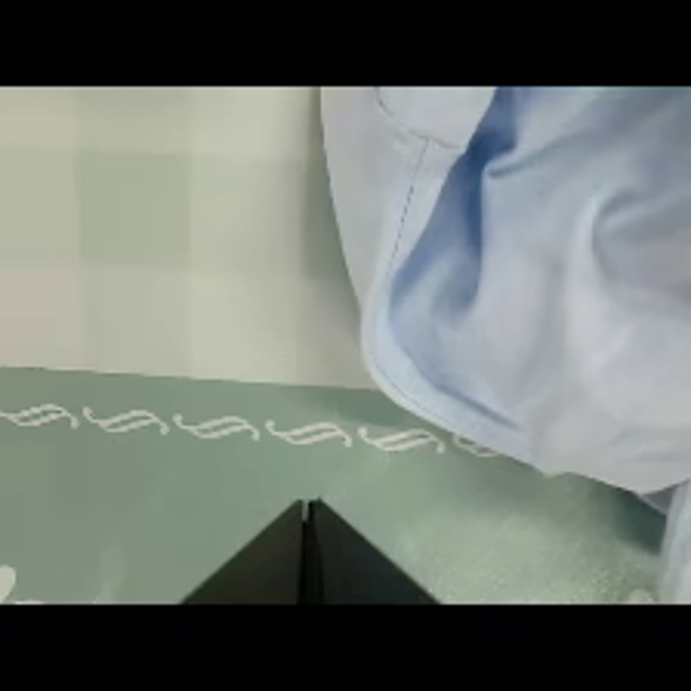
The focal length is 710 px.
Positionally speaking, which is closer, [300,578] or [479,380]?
[300,578]

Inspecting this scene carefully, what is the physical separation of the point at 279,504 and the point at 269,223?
0.369 feet

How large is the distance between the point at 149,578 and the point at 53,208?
156mm

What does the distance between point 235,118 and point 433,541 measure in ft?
0.59

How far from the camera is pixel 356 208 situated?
254mm

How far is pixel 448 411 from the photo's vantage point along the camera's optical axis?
0.27 meters

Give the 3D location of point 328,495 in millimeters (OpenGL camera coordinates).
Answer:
(12, -45, -288)

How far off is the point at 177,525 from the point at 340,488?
0.231 ft

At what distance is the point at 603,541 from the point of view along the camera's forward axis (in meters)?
0.29

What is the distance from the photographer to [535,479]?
0.29 meters

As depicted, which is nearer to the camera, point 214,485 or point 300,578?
point 300,578

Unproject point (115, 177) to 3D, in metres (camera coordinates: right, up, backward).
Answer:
(-0.067, 0.075, -0.257)

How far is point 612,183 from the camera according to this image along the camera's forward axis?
24.9cm

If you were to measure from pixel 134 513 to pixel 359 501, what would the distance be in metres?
0.09

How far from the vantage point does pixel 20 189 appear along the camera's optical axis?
258 millimetres

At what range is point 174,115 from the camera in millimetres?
249

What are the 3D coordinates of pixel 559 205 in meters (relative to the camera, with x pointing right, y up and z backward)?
(0.093, 0.064, -0.252)

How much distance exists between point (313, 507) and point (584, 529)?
0.503 ft

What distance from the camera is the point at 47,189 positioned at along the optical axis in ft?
0.85

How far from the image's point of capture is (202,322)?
27.1 centimetres
